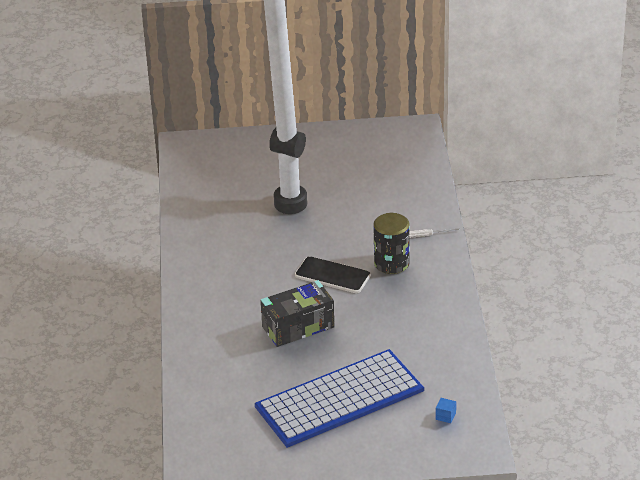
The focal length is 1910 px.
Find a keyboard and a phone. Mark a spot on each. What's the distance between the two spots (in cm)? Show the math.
Keyboard: pixel (338, 397), depth ≈ 365.0 cm
Phone: pixel (333, 274), depth ≈ 395.4 cm
Gap in the image plane ≈ 22.9 cm
Depth gap = 395.4 - 365.0 = 30.4 cm
Straight-line distance = √(gap in the image plane² + depth gap²) = √(22.9² + 30.4²) = 38.1 cm
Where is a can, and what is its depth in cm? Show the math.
Position in the image: (391, 243)
Edges: (391, 213), (391, 273)
Apparent size = 273 - 213 = 60 px
Physical size ≈ 12.5 cm
Distance from the camera = focal length × physical size / apparent size = 1910 × 12.5 / 60 = 397.9 cm
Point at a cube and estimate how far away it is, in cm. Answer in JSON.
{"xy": [445, 410], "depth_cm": 359.3}
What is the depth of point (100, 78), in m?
5.77
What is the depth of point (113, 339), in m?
4.83
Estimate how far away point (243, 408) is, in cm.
365.9
